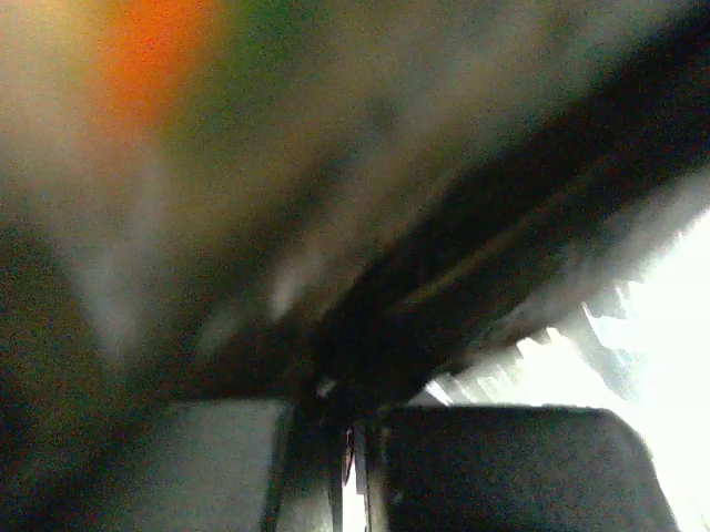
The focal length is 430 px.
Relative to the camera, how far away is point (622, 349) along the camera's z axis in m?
0.230
